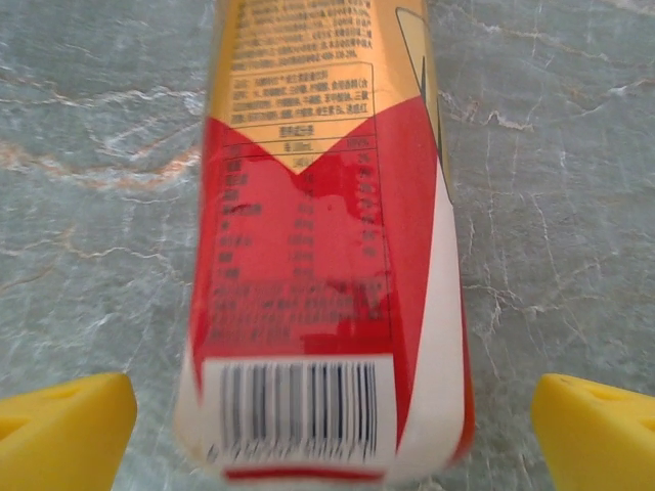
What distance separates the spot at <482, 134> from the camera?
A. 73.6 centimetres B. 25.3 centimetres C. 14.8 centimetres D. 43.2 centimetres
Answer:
C.
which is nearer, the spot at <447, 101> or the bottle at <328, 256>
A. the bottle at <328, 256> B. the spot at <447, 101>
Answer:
A.
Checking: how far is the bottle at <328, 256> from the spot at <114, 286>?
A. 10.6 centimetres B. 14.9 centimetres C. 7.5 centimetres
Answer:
A.
